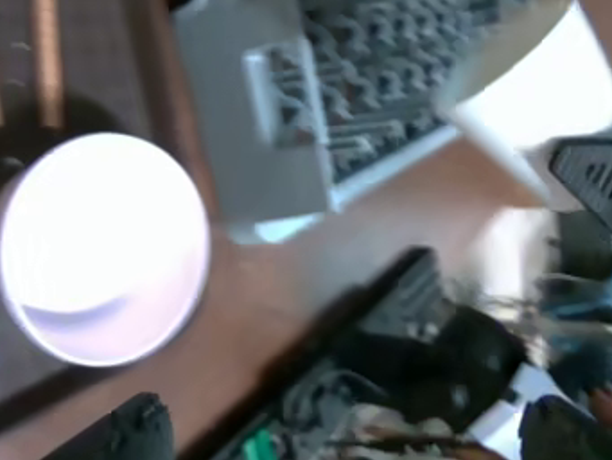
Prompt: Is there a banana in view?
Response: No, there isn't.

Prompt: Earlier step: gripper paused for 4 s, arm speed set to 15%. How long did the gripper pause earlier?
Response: The gripper paused for 4 s.

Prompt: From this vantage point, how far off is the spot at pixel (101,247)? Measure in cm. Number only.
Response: 35

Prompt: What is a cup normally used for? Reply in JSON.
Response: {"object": "cup", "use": "holding drinks"}

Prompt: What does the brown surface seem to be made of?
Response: It seems to be made of wood.

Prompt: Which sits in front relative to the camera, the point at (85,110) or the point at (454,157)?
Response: point at (85,110)

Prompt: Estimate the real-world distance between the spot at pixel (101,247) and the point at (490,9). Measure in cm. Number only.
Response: 59

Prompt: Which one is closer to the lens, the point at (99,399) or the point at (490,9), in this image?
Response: point at (99,399)

